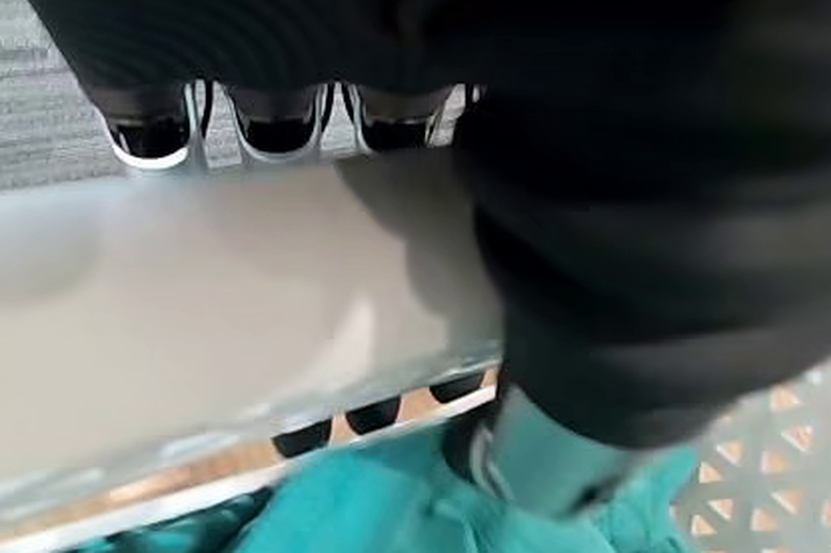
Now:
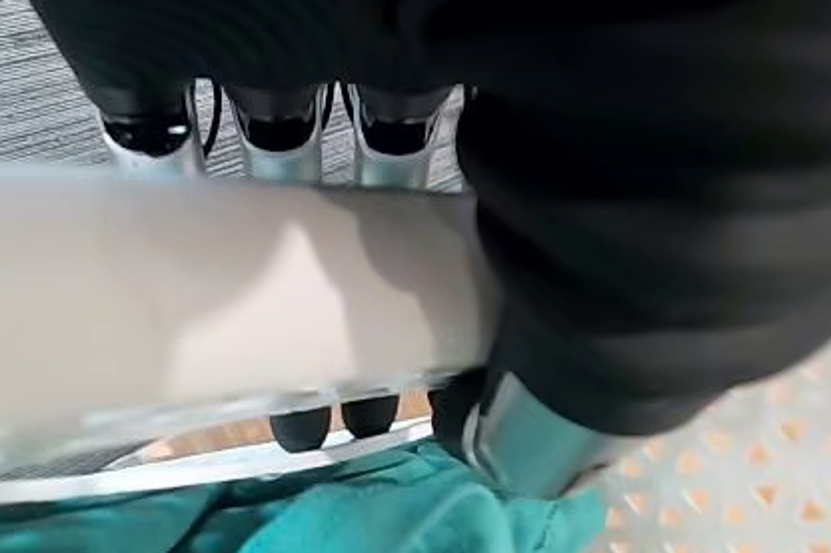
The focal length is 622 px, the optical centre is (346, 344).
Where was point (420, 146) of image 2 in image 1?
on the gripper
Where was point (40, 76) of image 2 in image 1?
out of view
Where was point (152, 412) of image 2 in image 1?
moved
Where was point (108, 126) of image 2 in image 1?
on the gripper
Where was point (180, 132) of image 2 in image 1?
on the gripper
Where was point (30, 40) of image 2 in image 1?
out of view
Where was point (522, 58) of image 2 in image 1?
on the gripper
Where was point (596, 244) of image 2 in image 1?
on the gripper
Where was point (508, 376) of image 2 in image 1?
on the gripper
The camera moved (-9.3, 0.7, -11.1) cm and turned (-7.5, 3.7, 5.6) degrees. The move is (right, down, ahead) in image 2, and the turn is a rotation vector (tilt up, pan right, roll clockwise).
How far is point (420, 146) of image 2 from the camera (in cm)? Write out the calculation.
In image 1: it moves with the camera, so can't triangulate
Depth ≈ 12.0 cm
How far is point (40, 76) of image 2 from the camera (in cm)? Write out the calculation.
In image 1: out of view, so can't triangulate
Depth ≈ 65.5 cm
